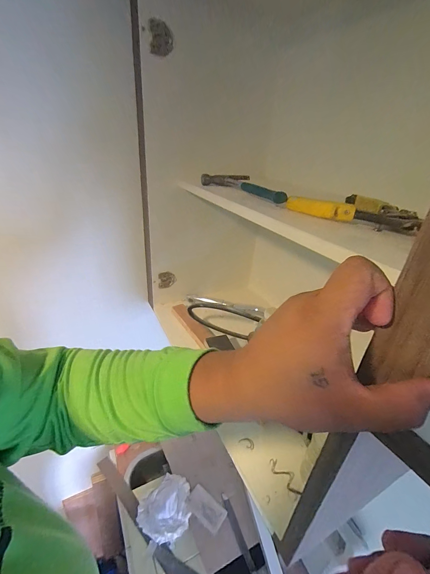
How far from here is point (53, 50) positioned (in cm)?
32.9

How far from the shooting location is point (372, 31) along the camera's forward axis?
517mm

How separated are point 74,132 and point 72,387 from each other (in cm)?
51.3

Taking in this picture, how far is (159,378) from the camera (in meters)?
0.228

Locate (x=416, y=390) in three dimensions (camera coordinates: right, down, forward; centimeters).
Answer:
(11.2, 5.7, 14.6)

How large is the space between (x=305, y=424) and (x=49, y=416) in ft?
0.815

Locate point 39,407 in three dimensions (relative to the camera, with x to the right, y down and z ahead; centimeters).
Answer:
(-17.0, 11.7, 25.6)

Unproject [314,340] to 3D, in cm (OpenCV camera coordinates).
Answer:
(6.0, 3.2, 15.9)

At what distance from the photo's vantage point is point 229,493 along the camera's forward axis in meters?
0.940

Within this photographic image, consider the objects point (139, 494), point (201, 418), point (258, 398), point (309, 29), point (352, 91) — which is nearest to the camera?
point (258, 398)

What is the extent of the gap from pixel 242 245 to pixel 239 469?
22.49 inches

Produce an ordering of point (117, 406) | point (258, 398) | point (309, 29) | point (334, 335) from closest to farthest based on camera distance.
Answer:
point (334, 335)
point (258, 398)
point (117, 406)
point (309, 29)

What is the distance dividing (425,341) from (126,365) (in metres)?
0.242

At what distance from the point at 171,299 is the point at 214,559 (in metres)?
0.761

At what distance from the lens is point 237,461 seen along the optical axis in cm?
43.5

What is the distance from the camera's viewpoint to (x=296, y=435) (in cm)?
46.7

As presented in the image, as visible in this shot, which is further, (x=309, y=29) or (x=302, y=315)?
(x=309, y=29)

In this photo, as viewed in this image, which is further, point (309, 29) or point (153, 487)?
point (153, 487)

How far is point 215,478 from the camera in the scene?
96.7 centimetres

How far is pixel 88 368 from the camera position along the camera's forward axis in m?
0.275

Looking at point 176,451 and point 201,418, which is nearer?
point 201,418

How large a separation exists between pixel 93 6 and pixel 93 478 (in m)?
1.398

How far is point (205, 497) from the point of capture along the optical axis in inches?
34.42
